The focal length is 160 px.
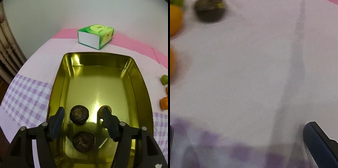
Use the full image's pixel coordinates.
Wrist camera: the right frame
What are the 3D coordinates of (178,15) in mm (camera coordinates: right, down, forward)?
(-79, -74, 143)

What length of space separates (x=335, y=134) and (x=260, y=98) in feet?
0.239

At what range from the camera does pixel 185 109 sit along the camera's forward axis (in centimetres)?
11.7

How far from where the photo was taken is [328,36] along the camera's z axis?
0.174 meters

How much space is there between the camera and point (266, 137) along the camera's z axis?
0.112 metres

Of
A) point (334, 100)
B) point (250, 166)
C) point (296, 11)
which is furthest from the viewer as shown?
point (296, 11)

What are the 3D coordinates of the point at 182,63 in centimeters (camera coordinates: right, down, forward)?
(-6.8, -1.9, 13.8)

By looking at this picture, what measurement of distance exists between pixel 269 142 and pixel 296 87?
53 millimetres

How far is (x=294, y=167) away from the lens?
102 millimetres

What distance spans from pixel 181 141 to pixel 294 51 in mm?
133

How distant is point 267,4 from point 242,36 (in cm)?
7.5

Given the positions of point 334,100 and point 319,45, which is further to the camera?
point 319,45

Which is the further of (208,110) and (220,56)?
(220,56)

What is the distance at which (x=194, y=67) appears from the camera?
137 mm

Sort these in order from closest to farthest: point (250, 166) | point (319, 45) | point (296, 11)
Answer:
point (250, 166)
point (319, 45)
point (296, 11)

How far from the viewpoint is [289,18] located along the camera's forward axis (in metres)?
0.182

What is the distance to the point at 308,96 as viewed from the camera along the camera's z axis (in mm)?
132

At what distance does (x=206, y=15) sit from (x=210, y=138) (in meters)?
0.130

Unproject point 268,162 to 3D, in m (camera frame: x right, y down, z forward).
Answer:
(0.011, 0.057, 0.103)

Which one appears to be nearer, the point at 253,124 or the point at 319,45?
the point at 253,124

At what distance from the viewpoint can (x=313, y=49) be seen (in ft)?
0.523

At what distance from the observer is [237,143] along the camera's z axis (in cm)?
10.8

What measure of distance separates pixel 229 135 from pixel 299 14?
0.564 feet
